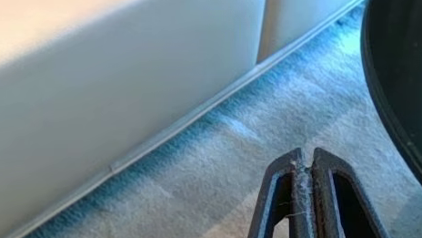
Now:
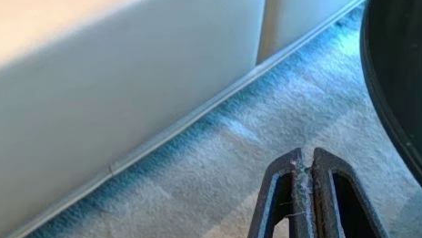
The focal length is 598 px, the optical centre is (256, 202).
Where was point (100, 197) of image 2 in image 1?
[100, 196]
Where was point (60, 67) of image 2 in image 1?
[60, 66]
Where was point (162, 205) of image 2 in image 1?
[162, 204]
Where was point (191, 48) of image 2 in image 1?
[191, 47]
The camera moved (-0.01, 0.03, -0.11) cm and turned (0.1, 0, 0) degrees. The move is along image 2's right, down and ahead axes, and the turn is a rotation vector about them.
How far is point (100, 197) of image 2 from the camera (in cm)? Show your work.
Same point in image 1: (100, 196)
Lens distortion: small
Without the rotation = (100, 196) rotated by (-0.1, 0, 0) degrees = (100, 197)
Shift in x = 100 - 100 = 0 px, too small to triangulate
Depth by eye ≈ 111.2 cm
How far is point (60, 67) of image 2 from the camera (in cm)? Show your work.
Same point in image 1: (60, 66)
Lens distortion: small
Without the rotation = (60, 66) rotated by (-0.1, 0, 0) degrees = (60, 67)
Shift in x = 60 - 60 = 0 px, too small to triangulate
Depth by eye ≈ 73.3 cm
